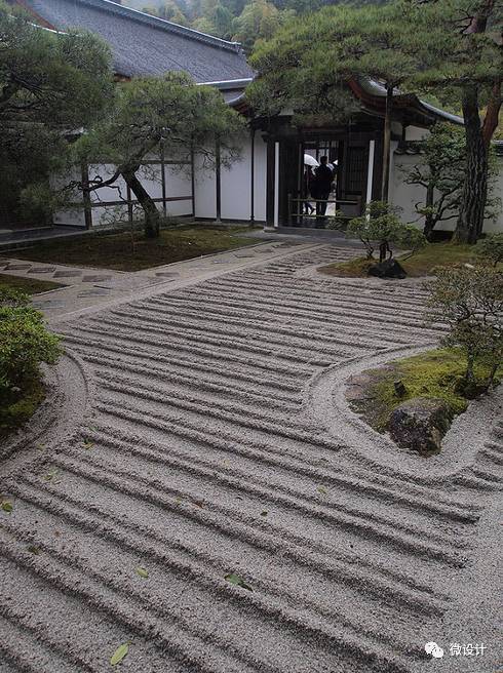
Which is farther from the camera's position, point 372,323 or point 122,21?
point 122,21

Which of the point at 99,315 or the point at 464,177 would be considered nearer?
the point at 99,315

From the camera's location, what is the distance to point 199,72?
62.3ft

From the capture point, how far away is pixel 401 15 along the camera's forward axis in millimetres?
8758

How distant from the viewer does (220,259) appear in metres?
10.9

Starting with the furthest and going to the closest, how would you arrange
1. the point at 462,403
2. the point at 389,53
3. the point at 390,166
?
the point at 390,166 → the point at 389,53 → the point at 462,403

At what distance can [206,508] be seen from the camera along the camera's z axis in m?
3.35

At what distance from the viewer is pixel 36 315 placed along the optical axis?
189 inches

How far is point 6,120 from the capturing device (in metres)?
8.54

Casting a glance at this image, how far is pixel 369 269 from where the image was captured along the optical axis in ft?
30.6

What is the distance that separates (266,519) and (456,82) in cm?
837

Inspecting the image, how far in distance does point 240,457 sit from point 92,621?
4.91 feet

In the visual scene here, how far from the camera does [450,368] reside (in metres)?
4.92

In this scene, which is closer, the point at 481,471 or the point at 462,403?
the point at 481,471

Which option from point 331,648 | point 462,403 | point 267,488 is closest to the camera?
point 331,648

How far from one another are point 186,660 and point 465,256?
30.2 ft

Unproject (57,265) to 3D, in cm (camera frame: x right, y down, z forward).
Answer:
(-350, -129, 1037)

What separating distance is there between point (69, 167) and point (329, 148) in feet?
28.6

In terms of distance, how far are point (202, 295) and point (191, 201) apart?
8.73 m

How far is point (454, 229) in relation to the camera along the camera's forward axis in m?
12.8

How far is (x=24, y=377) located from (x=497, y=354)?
3.76 meters

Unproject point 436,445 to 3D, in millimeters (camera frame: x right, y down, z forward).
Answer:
(1253, 739, 3871)

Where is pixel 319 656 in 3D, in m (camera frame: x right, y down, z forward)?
(0.29, 1.35, 2.42)
